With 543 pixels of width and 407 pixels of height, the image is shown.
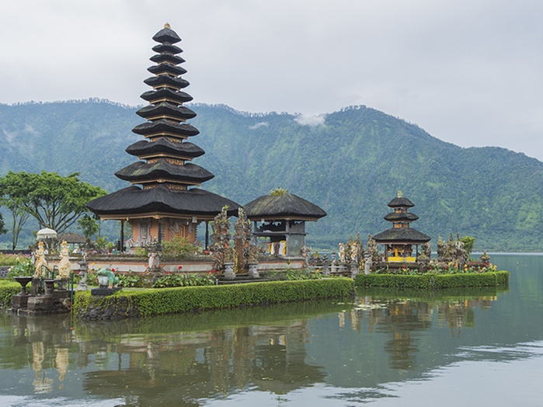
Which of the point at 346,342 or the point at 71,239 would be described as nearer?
the point at 346,342

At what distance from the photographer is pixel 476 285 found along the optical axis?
45835mm

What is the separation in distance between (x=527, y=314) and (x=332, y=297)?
11.6 m

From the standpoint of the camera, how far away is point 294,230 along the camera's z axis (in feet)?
143

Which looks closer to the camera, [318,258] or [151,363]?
[151,363]

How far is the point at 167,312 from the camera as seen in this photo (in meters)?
25.9

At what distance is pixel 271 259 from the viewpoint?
37.2 metres

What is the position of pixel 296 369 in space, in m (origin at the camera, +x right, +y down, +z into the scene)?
(0.61, 4.07, 15.16)

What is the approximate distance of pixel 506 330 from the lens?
72.8 feet

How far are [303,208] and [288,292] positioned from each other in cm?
1163

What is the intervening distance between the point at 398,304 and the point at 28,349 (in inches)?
768

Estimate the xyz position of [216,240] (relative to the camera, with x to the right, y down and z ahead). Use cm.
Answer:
(-298, 200, 3360)

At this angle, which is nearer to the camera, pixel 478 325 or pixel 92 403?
pixel 92 403

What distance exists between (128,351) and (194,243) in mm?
21575

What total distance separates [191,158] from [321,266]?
1277 centimetres

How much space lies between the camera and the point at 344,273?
47168 mm

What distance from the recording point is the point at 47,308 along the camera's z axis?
84.4 ft

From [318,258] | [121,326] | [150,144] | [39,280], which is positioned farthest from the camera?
[318,258]

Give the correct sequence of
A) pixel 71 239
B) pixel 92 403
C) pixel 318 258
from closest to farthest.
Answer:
pixel 92 403 < pixel 318 258 < pixel 71 239

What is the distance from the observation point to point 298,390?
1310 cm

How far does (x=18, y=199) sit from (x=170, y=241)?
102 feet

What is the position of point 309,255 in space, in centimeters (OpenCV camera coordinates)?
(279, 385, 4524)

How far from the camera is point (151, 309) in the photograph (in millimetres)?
25277
